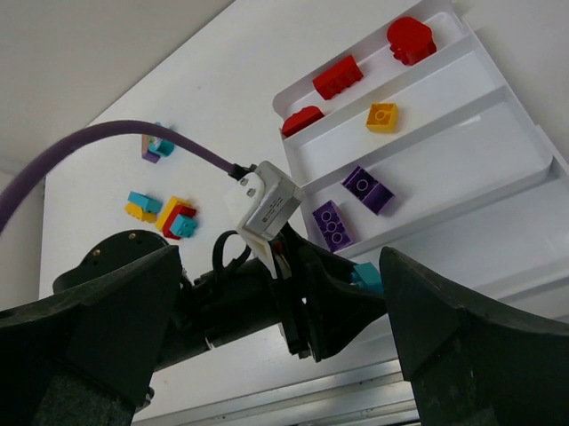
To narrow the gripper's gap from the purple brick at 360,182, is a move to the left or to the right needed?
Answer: Right
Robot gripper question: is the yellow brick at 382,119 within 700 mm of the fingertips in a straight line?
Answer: Yes
